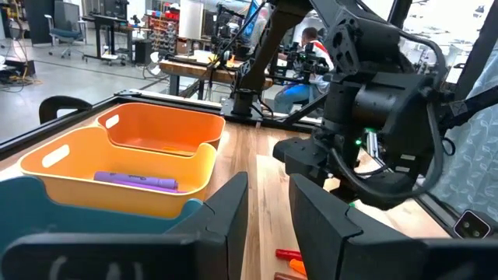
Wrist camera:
Operator: If arms enter from the left and right edges of the photo and the nearer arm always does the grasp, should the left arm take the purple marker at (159, 183)?
Robot: yes
Operator: Suppose someone mistakenly exchanged the positions of the purple marker at (159, 183) and the orange marker at (296, 264). Would the purple marker at (159, 183) end up on the right or left of the orange marker at (296, 264) from this camera's view?
Robot: right
Operator: Is the claim 'the orange bin at (82, 154) is not on the left side of the photo' correct?
Robot: no
Operator: Gripper's trailing side when heading for the orange marker at (296, 264), camera view: left or right?
Robot: left
